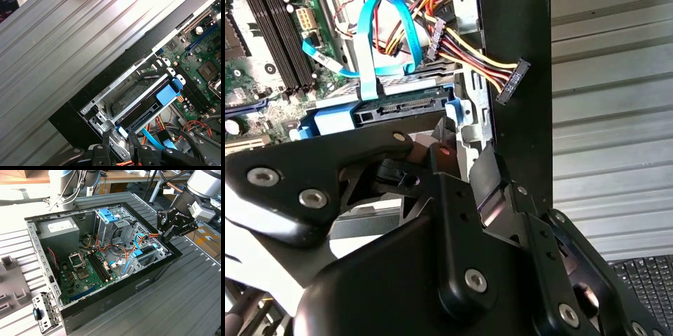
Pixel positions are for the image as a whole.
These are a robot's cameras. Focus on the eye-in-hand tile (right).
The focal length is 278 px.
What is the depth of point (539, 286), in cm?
7.5
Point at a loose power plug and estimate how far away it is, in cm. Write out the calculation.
Position in the image: (512, 81)
Opposite edges: (499, 103), (526, 61)
Size in the image = sqrt((526 - 499)^2 + (103 - 61)^2) = 50 px
Physical size: about 2.4 cm
Distance = focal length * physical size / size in the image = 278 * 2.4 / 50 = 13.3 cm
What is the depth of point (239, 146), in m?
0.35
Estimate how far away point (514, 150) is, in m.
0.18
